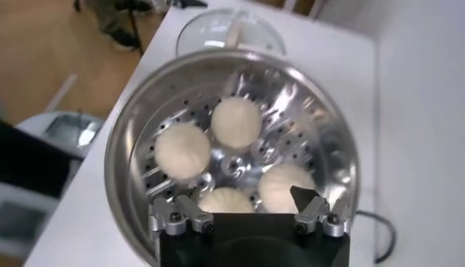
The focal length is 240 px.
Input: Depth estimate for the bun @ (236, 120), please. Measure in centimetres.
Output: 32 cm
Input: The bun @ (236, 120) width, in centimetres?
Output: 7 cm
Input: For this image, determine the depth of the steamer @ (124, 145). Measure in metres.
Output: 0.30 m
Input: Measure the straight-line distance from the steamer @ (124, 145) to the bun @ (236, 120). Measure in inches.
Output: 6 in
